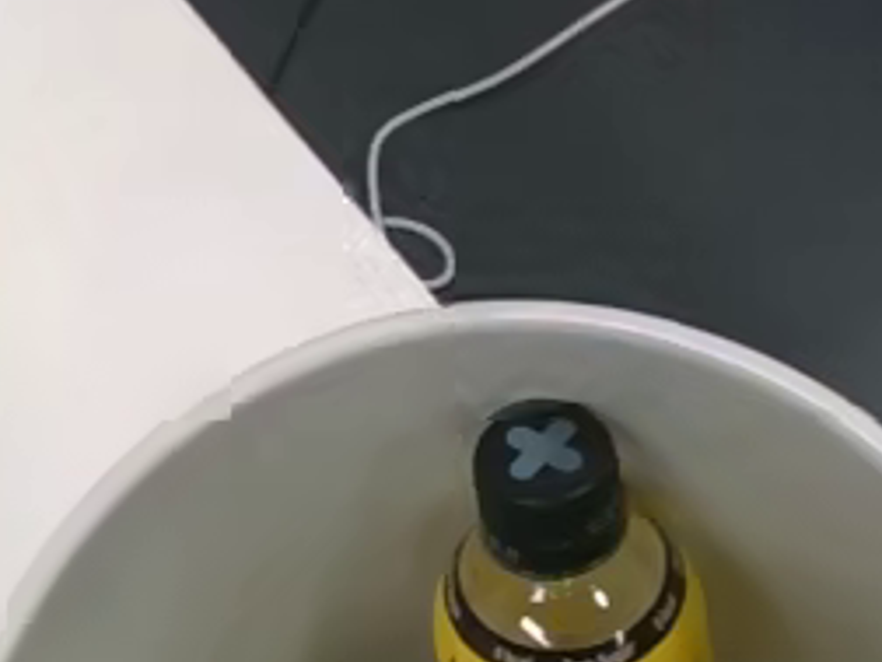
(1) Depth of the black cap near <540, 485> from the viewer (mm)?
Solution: 276 millimetres
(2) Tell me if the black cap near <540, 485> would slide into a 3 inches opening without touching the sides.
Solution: yes
